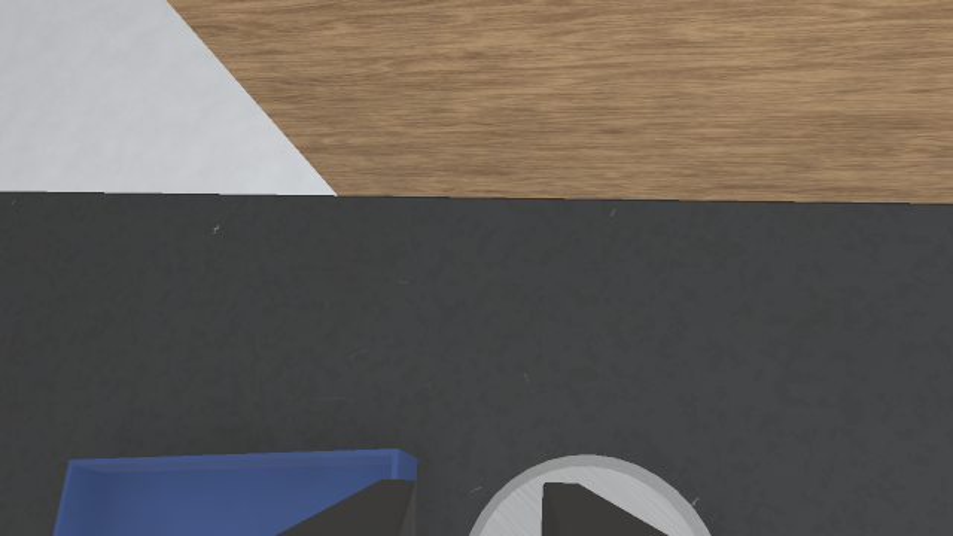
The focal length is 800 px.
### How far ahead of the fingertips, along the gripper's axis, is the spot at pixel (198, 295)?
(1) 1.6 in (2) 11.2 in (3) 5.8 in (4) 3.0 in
2

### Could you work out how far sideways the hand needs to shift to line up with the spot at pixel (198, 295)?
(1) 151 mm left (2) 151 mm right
1

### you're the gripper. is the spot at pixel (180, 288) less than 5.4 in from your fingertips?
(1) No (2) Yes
1

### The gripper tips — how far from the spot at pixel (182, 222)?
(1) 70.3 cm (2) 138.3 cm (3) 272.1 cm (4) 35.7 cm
4

